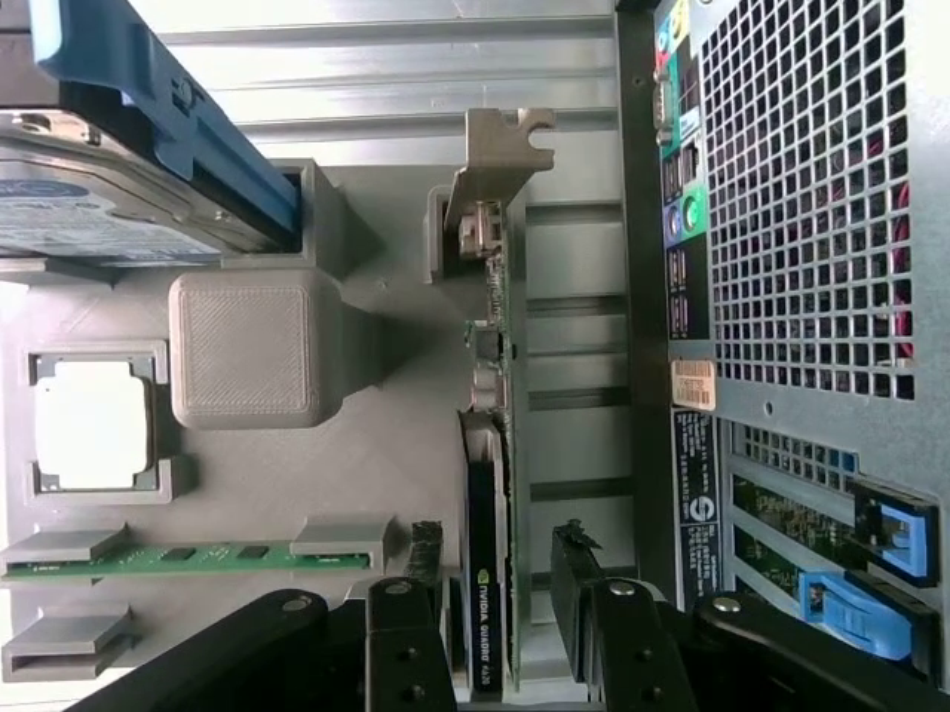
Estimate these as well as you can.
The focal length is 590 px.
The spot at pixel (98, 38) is 157 mm above the tabletop.
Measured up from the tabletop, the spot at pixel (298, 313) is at 143 mm.
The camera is 248 mm above the tabletop.
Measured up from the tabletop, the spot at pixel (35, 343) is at 0 mm.
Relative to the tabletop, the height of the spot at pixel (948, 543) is 150 mm.
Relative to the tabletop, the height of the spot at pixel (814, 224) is 114 mm.
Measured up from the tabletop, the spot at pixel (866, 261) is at 130 mm.
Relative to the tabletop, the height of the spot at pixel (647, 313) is 17 mm.
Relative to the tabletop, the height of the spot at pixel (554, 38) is 0 mm.
